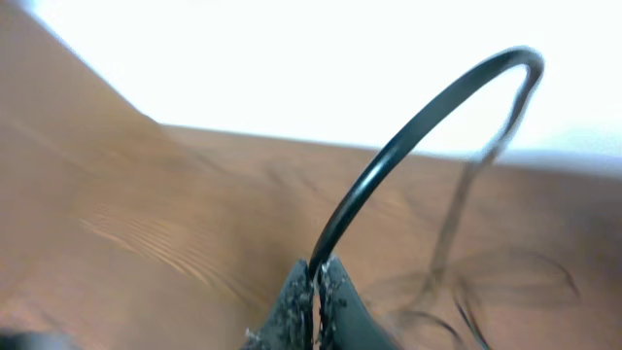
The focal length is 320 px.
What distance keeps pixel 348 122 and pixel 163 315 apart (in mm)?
491

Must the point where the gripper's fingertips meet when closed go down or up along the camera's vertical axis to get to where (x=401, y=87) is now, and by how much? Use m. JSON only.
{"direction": "up", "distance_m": 0.160}

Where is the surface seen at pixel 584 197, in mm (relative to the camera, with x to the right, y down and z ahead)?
(396, 35, 447)

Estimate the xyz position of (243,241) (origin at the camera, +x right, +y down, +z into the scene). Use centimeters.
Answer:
(-12.5, 13.1, 61.0)

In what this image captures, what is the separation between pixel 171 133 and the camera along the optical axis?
91.1 centimetres

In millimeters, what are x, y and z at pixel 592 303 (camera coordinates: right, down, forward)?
(346, 158, 381)

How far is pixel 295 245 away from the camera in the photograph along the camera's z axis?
1.856 feet

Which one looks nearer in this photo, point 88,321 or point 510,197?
point 510,197

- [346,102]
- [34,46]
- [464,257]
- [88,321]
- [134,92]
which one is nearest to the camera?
[464,257]

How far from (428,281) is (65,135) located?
2.955ft

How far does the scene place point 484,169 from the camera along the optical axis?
523mm

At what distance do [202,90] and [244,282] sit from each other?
42.1 cm

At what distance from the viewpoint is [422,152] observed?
1.847 ft

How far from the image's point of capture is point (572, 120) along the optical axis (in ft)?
1.262

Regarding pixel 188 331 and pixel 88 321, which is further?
pixel 88 321

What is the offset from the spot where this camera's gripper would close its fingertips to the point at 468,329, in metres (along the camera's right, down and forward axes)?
(0.210, 0.168, 0.314)

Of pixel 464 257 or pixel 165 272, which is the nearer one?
pixel 464 257

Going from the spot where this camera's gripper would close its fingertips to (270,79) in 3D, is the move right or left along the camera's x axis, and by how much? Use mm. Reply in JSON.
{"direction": "left", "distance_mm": 67}

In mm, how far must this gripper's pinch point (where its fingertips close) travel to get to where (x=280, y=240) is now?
498

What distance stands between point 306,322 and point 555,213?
52.6cm

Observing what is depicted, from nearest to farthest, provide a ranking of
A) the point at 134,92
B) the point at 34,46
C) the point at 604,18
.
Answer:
the point at 604,18 < the point at 34,46 < the point at 134,92

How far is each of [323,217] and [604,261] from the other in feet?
1.297

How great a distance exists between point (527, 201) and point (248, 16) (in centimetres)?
50.4

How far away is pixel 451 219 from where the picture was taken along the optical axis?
49.7 cm

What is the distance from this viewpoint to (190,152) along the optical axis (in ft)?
2.725

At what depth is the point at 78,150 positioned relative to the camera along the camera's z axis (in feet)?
2.717

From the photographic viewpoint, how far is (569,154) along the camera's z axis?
0.440 meters
